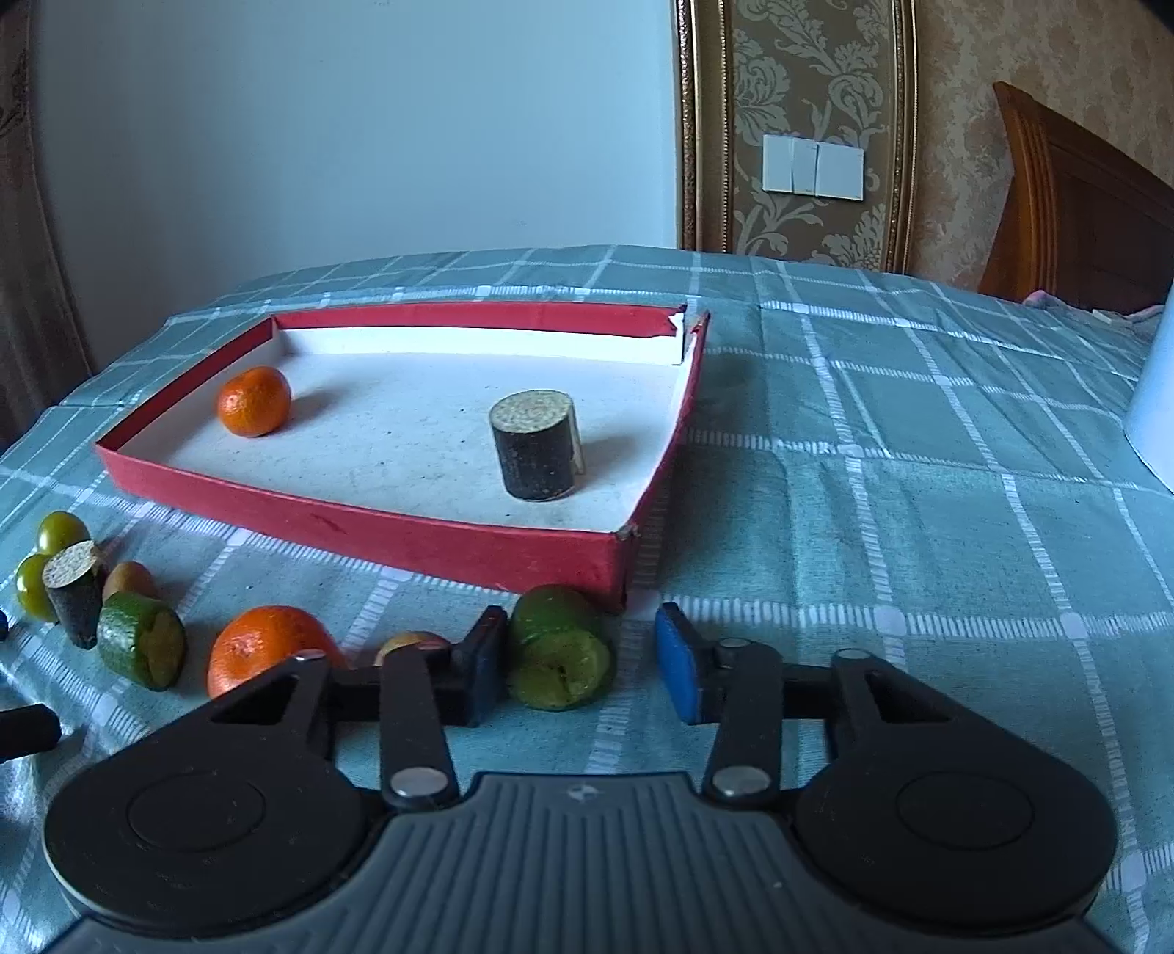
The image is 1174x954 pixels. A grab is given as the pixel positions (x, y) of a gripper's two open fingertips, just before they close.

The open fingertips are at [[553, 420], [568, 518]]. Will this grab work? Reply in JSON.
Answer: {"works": true}

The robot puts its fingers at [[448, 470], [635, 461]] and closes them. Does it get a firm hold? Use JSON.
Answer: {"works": true}

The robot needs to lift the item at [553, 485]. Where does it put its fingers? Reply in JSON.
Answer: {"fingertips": [[474, 473], [605, 458]]}

